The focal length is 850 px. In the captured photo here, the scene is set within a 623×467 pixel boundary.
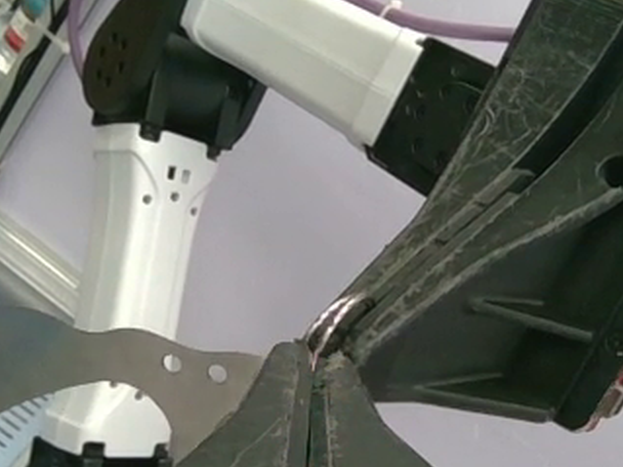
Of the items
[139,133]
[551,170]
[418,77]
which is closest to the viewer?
[551,170]

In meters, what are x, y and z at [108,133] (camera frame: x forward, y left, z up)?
(0.501, 0.119, 0.058)

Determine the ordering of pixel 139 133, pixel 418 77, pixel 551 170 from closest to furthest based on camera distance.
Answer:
1. pixel 551 170
2. pixel 418 77
3. pixel 139 133

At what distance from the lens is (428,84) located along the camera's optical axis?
346 millimetres

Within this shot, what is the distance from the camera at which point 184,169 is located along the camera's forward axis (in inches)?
19.87

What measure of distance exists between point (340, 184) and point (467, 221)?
565 mm

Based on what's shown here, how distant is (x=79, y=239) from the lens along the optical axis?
2.656 ft

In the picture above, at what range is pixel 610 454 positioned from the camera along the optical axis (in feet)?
2.564

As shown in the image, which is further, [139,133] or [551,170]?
[139,133]

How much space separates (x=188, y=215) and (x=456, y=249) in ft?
1.162

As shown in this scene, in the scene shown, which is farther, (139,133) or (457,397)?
(139,133)

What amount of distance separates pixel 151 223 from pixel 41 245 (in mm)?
362

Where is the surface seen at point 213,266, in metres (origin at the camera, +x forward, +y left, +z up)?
(0.802, 0.092, -0.032)

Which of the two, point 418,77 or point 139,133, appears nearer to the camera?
point 418,77

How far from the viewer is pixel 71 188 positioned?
792 mm

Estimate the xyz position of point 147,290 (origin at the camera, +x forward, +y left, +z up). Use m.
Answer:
(0.496, 0.096, -0.034)

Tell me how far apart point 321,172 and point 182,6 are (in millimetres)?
299

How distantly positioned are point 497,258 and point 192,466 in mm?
98

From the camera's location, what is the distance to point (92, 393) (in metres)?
0.491

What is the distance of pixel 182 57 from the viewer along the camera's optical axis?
48.3cm

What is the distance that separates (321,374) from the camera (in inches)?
5.12

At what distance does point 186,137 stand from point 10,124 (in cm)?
34.1

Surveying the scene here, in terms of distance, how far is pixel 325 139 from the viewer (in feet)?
2.408
